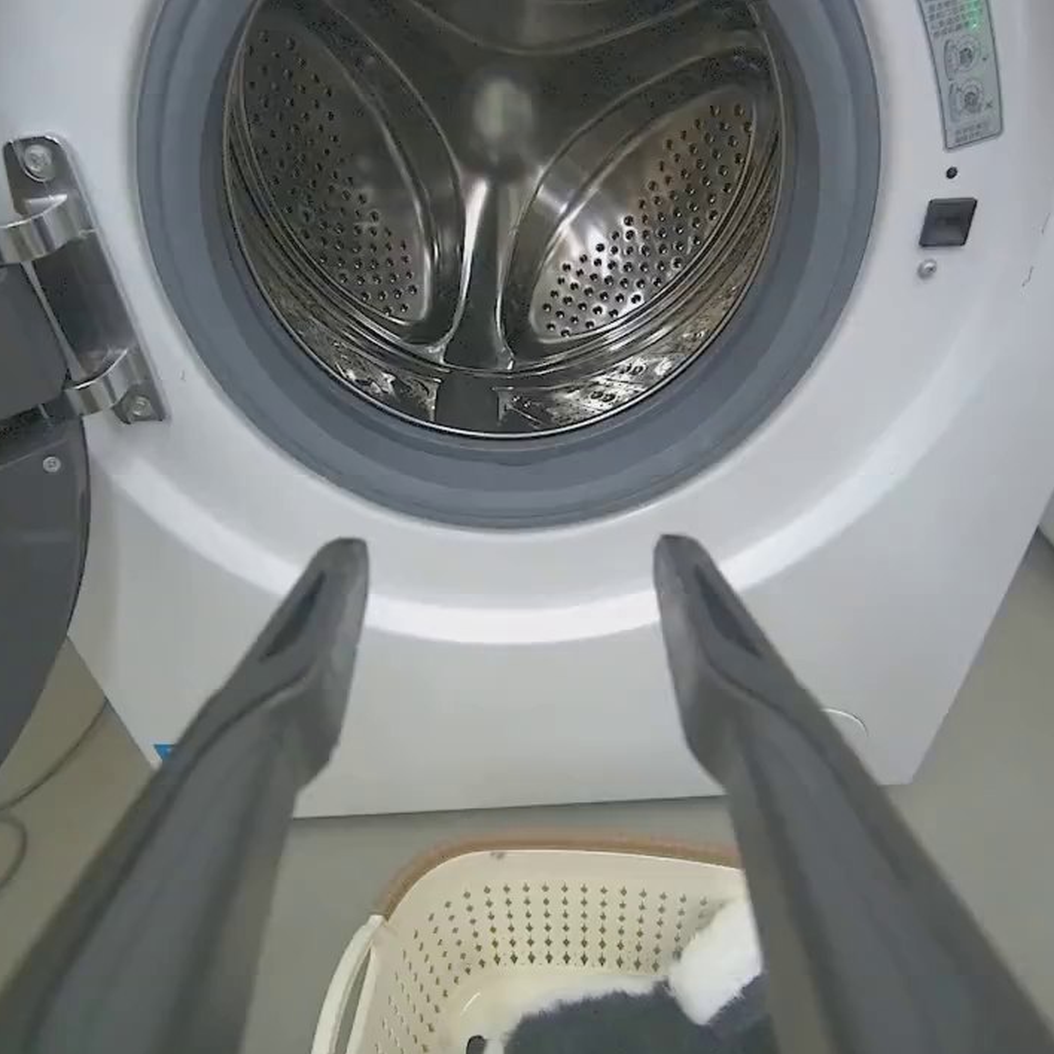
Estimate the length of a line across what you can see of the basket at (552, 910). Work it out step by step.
Real size ≈ 22.9 cm
Edge pixels: (317, 1022), (695, 844)
Size in the image = √((695 - 317)² + (1022 - 844)²) = 418 px
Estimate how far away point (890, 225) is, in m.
0.341
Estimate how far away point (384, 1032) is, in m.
0.423
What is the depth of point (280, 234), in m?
0.437
